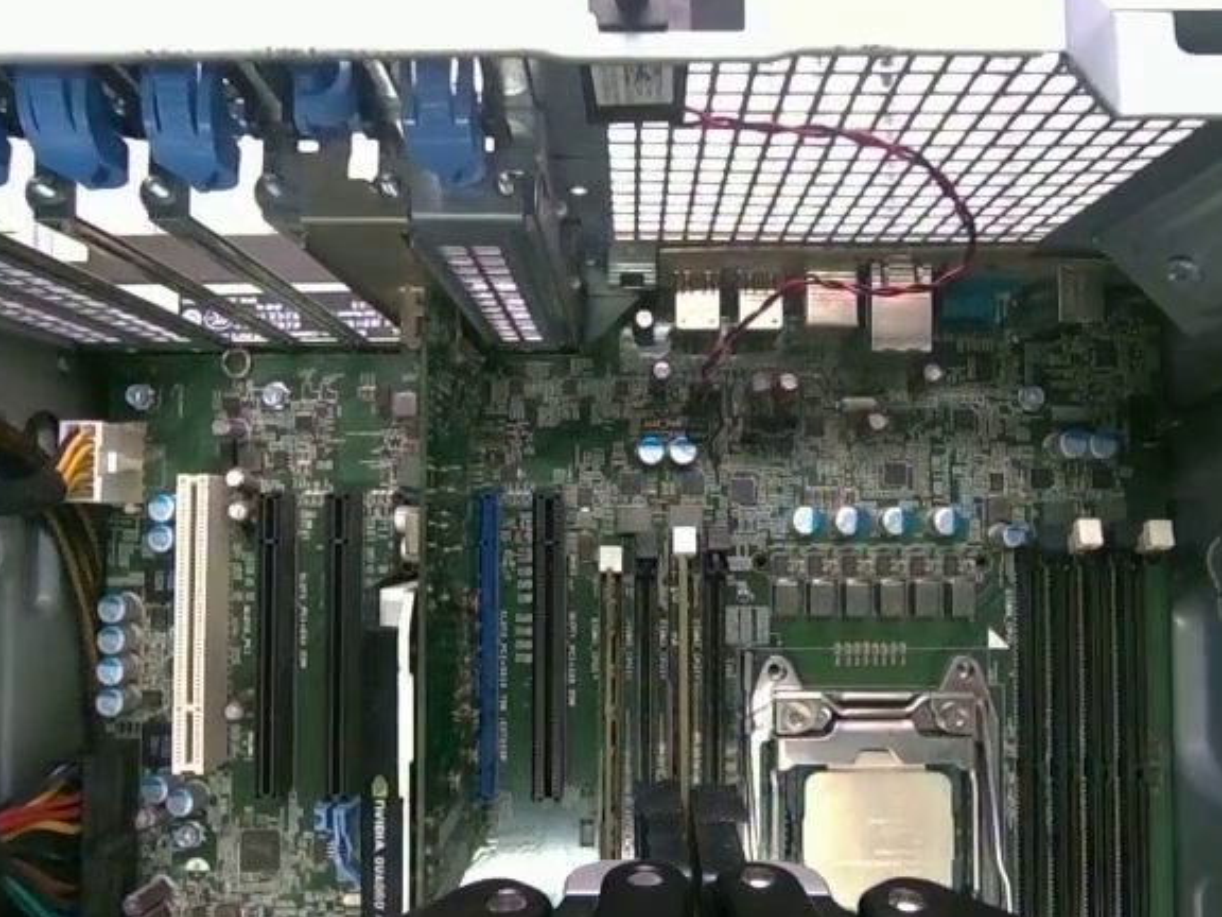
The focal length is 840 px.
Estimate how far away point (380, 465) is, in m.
0.25
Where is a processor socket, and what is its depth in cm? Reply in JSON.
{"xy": [870, 792], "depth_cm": 24.3}
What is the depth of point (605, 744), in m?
0.25
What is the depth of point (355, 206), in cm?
14.6
